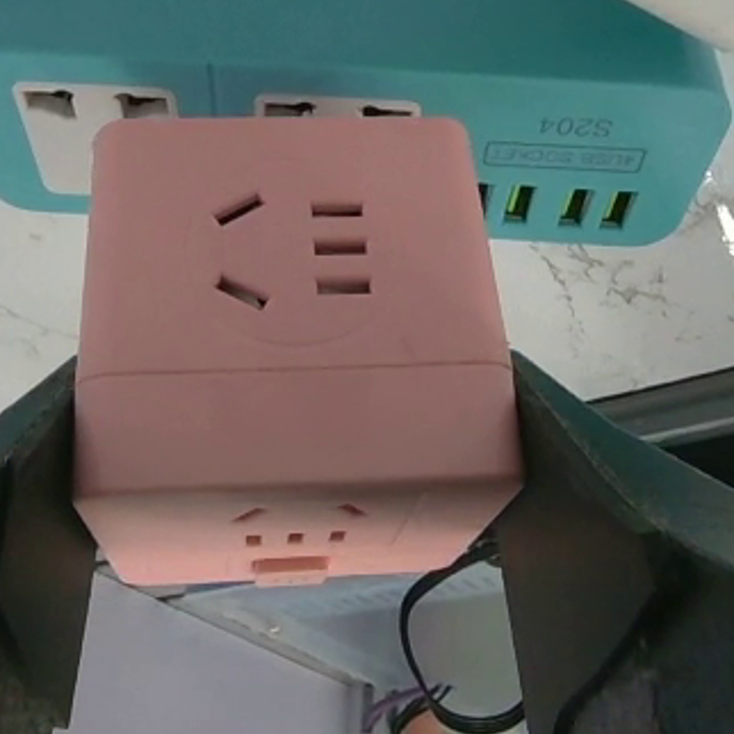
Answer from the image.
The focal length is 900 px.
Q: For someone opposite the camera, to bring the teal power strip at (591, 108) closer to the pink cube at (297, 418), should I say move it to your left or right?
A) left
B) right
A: B)
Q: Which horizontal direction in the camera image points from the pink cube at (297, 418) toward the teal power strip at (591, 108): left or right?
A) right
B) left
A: A)
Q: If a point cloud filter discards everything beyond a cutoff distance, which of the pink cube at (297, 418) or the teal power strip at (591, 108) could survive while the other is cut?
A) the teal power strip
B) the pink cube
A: B)
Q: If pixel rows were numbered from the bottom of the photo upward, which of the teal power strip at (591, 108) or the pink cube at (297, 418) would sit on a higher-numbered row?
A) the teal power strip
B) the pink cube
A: A)
